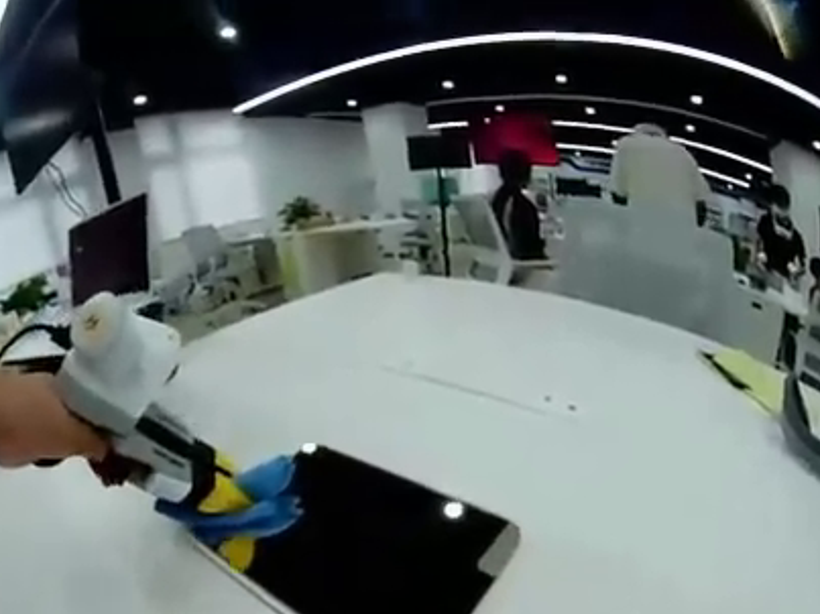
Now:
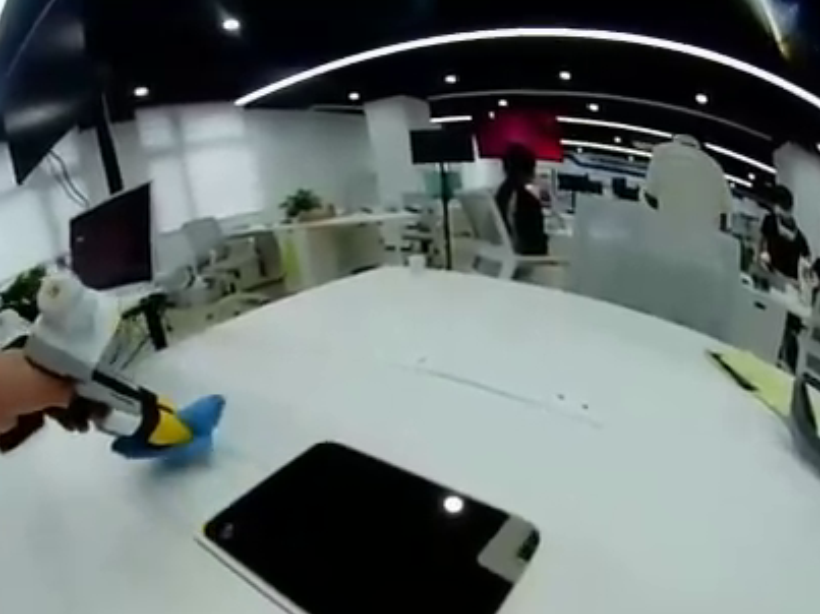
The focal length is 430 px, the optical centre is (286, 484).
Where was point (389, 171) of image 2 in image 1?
[387, 178]
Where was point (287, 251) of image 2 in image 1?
[286, 258]
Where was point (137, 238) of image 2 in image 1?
[134, 248]
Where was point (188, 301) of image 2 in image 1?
[188, 309]
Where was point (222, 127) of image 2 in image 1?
[221, 135]
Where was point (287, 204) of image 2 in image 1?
[286, 211]
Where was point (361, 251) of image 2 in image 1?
[359, 258]
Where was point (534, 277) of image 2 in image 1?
[529, 282]
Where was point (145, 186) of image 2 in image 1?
[142, 196]
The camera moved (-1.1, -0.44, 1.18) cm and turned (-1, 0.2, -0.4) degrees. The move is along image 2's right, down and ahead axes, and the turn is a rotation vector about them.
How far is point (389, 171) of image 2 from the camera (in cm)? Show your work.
In image 1: (387, 178)
Lens distortion: too large to triangulate
Depth by eye ≈ 449.9 cm
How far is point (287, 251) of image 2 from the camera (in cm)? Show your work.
In image 1: (286, 258)
Lens distortion: too large to triangulate
Depth by eye ≈ 396.9 cm
